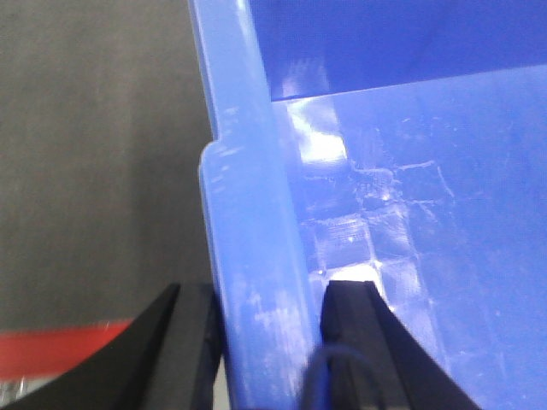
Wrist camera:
Can you tell how far the blue bin at [427, 273] is from the camera? Report lengths in inches. 10.8 in
Okay, how far behind pixel [537, 339] does pixel [67, 123] sit? Report lengths in inches. 9.3 in
the camera and pixel [415, 184] more than 5 in apart? Yes
